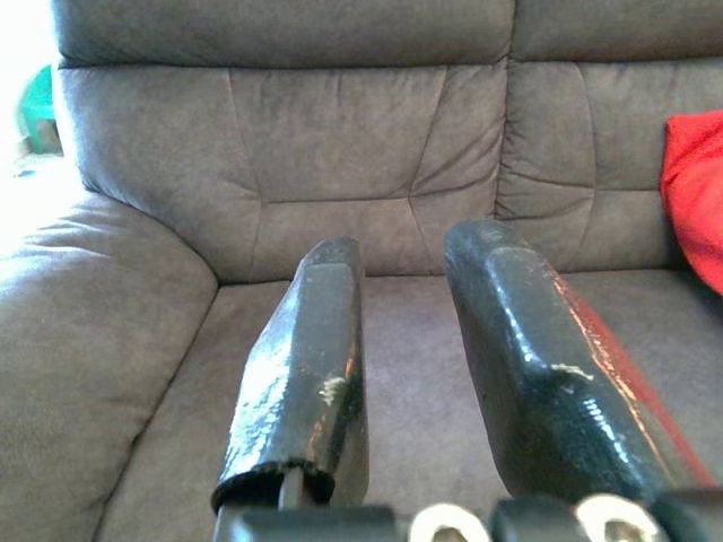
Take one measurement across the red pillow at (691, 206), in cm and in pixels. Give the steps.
Real size ≈ 22.0 cm
Endpoints: (691, 115), (691, 264)
Apparent size = 264 − 115 = 149 px
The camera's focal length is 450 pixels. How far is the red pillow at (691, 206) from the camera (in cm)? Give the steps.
Distance from the camera = focal length × real size / apparent size = 450 × 22.0 / 149 = 66.4 cm
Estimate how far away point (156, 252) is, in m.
0.628
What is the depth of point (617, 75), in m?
0.671
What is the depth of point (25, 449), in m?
0.362
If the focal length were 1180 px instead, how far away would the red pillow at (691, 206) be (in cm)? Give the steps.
Distance from the camera = focal length × real size / apparent size = 1180 × 22.0 / 149 = 174.2 cm
